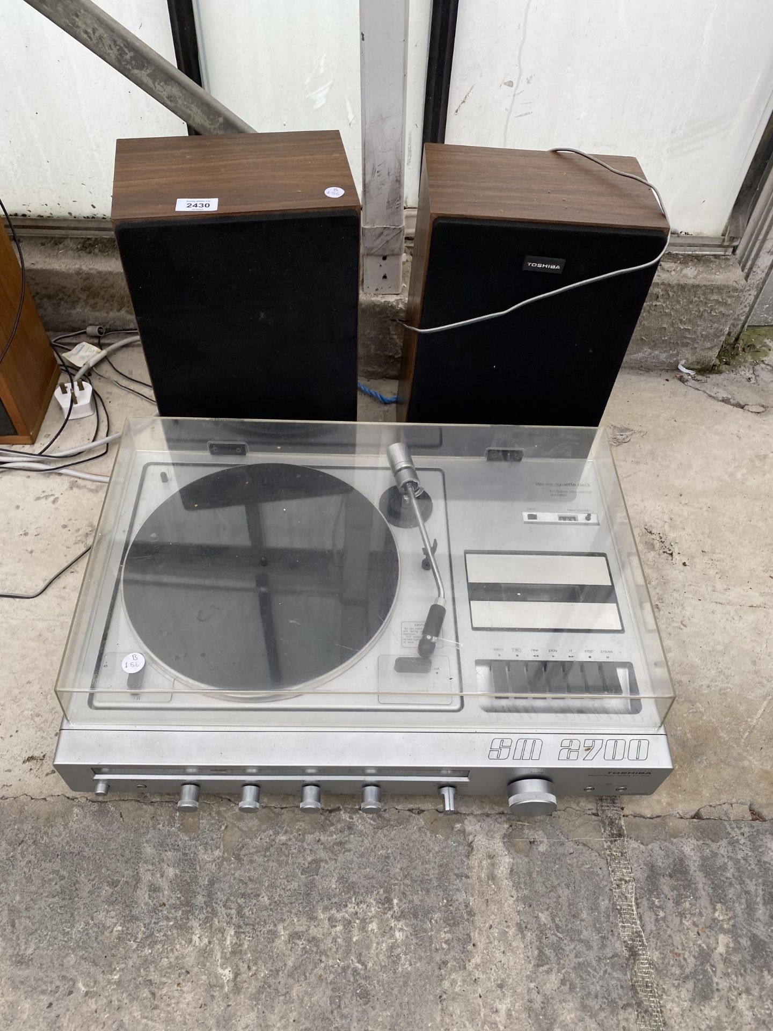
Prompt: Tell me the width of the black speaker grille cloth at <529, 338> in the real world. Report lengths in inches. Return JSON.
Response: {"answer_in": 10.3}

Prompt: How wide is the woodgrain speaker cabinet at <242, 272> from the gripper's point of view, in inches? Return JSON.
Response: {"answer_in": 9.7}

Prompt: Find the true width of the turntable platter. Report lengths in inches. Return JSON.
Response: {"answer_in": 10.8}

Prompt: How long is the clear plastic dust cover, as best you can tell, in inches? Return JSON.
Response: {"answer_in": 22.0}

